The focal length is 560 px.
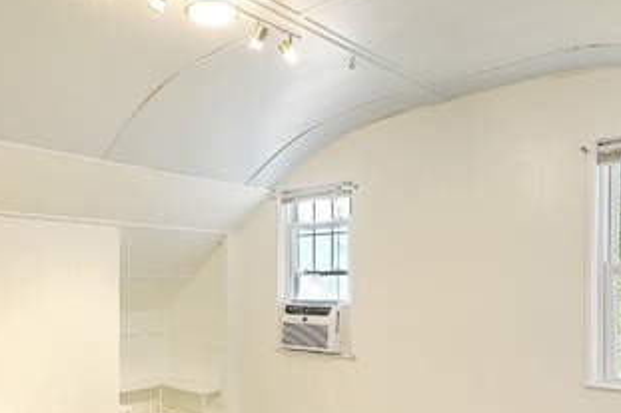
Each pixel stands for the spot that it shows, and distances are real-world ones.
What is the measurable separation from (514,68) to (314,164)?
1.64 m

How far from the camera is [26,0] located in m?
2.26

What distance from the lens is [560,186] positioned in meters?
3.46

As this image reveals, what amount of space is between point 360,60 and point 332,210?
1.56 meters

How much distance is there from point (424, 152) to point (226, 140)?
134cm

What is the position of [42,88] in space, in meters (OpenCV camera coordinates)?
(-1.33, -0.58, 2.76)

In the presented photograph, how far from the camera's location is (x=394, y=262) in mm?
4056

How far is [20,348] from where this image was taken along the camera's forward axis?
3467mm

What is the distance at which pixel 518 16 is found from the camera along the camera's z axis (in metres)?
2.76

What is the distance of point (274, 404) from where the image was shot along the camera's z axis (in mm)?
4580

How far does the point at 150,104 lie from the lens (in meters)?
3.17

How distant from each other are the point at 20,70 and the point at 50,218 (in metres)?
1.36

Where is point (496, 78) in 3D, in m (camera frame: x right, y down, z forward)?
(1.05, -0.71, 3.57)

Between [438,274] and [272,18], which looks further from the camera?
[438,274]

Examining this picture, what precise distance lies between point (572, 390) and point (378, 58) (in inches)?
84.1

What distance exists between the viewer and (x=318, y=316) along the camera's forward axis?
4.34 m

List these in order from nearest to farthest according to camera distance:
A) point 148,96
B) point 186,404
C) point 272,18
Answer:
point 272,18, point 148,96, point 186,404

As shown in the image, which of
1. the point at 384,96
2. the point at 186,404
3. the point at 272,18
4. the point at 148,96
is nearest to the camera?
the point at 272,18

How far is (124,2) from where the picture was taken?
7.90 feet

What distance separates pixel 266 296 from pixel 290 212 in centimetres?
74

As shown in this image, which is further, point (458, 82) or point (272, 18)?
point (458, 82)

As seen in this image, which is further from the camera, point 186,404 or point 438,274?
point 186,404

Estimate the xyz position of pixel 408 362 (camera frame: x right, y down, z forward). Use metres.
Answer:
(0.66, 1.09, 3.89)
